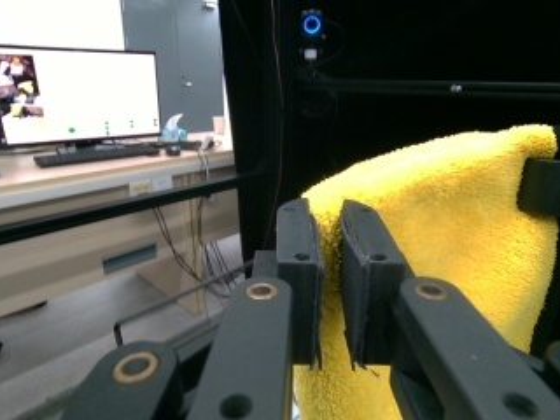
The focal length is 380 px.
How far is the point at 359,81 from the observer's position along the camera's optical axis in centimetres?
120.3

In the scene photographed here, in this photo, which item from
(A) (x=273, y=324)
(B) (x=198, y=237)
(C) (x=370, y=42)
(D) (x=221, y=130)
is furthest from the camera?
(D) (x=221, y=130)

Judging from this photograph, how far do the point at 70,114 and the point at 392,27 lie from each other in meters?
1.214

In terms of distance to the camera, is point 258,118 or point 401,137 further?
point 258,118

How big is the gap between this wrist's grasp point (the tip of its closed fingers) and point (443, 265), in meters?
0.073

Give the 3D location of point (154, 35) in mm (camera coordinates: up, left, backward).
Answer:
(1993, 1430, -4322)

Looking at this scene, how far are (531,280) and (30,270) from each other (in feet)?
4.604

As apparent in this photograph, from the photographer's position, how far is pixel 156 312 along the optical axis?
5.717 feet

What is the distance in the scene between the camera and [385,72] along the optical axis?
3.909 feet

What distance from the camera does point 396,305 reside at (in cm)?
7.5

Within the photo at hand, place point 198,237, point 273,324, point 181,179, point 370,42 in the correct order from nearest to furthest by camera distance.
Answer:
point 273,324 < point 370,42 < point 181,179 < point 198,237

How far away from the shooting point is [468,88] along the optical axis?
97.2 cm

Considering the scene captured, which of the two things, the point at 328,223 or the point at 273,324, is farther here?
the point at 328,223

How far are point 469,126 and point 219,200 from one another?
1030 mm

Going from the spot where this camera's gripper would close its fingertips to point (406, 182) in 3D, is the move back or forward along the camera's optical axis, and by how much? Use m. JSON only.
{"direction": "forward", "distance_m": 0.021}

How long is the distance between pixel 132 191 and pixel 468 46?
3.788ft

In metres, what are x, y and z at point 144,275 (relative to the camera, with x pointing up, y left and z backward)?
(-0.348, 0.717, -2.011)

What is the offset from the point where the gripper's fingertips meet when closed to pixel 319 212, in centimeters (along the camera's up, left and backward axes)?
(0.6, 0.0, 0.3)

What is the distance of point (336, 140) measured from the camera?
1396mm

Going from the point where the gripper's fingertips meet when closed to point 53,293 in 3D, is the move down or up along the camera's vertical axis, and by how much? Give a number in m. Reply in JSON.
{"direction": "down", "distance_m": 0.275}

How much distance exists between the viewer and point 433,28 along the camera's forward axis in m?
1.060

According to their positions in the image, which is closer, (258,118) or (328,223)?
(328,223)

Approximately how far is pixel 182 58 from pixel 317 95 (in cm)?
381.2

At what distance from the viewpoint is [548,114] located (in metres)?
0.921

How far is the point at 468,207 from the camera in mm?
153

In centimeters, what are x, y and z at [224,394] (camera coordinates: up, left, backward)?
(-2.4, 0.7, -4.8)

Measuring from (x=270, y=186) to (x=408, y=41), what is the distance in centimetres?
67.0
